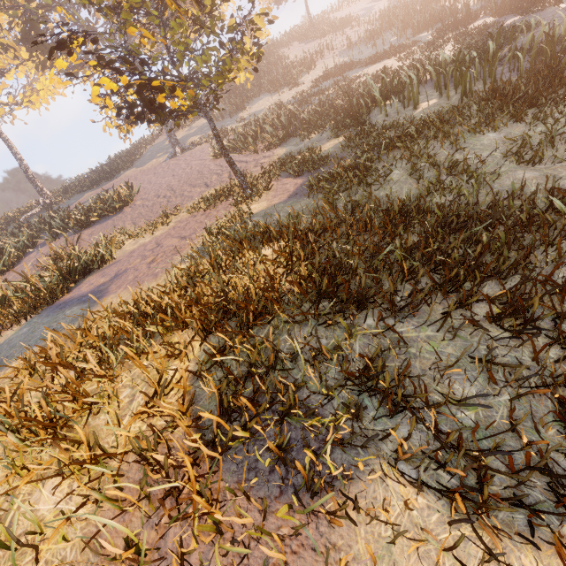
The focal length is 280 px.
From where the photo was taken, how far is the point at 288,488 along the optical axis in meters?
2.12

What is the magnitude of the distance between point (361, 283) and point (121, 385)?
118 inches

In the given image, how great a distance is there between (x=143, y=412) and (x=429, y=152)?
7.00 m

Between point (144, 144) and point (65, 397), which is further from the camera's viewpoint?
point (144, 144)

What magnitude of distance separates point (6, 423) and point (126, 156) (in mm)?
32679

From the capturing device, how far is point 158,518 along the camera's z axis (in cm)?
212

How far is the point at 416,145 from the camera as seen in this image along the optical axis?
618cm

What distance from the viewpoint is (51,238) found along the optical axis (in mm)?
14438

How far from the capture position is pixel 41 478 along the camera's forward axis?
2.41 meters

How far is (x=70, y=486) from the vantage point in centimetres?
243

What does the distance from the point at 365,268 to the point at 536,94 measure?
6.05 meters

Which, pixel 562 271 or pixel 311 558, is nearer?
pixel 311 558

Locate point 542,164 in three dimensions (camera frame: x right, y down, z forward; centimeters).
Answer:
(469, -215, 511)

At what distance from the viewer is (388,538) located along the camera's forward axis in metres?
1.87

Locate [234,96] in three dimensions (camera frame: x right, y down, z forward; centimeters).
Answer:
(-488, -1884, 2864)

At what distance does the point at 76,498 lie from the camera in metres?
2.35

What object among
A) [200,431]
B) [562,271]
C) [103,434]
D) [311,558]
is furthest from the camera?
[562,271]

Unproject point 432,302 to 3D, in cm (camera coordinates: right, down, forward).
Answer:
(173, 22, 327)

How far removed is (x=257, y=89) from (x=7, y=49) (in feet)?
62.4

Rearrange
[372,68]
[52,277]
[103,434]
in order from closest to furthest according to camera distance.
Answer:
[103,434] → [52,277] → [372,68]

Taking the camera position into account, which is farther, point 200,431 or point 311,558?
point 200,431

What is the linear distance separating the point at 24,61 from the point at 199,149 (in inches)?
643

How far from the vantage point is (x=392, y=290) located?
299cm
